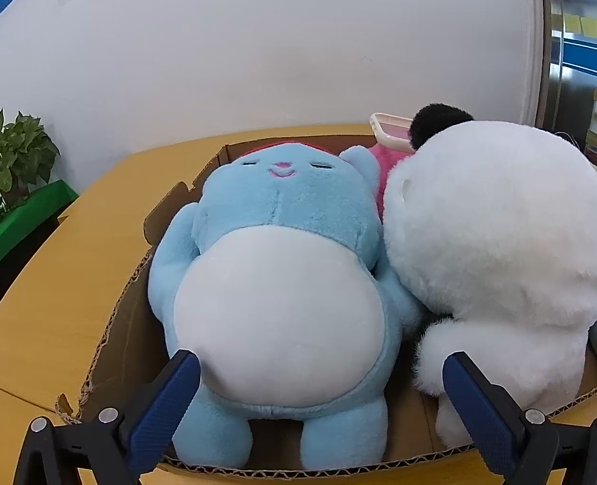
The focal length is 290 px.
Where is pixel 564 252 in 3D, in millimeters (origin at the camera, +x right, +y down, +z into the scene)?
(96, 1, 73)

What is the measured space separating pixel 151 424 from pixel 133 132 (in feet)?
3.000

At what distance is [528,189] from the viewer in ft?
0.268

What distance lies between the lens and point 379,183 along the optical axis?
7.14 inches

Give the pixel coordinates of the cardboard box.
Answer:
(279, 468)

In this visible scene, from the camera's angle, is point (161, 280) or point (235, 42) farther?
point (235, 42)

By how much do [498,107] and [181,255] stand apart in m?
0.984

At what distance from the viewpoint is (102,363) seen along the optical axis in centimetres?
10.9

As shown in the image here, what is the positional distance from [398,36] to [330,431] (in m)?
0.850

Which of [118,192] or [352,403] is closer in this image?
[352,403]

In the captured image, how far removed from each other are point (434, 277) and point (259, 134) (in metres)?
0.685

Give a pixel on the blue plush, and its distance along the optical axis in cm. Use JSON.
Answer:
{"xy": [275, 292], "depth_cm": 11.0}

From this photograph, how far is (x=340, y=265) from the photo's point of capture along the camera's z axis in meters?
0.122

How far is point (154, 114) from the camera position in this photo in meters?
0.720

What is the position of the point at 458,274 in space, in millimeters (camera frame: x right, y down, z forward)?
(65, 12, 105)

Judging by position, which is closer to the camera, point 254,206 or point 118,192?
point 254,206

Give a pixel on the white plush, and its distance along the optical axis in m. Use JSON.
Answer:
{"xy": [502, 249], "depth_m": 0.088}

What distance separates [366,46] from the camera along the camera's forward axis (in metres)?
0.630

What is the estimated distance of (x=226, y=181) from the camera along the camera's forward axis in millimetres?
145

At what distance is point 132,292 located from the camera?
0.462 ft
